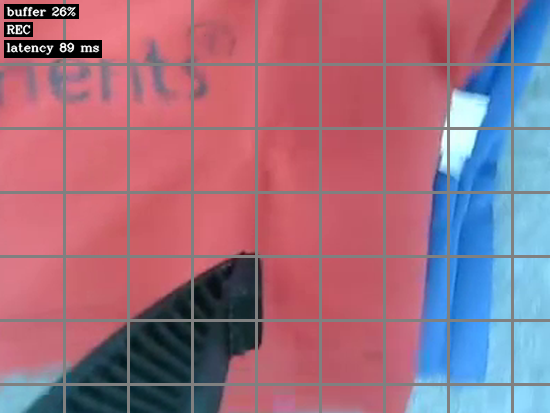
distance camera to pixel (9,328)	7.2 inches
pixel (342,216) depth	6.7 inches
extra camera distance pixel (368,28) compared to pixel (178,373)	2.3 inches
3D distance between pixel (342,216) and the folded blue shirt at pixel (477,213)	1.8 inches
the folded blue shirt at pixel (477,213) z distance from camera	7.4 inches
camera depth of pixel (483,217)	7.5 inches
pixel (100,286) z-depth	7.0 inches
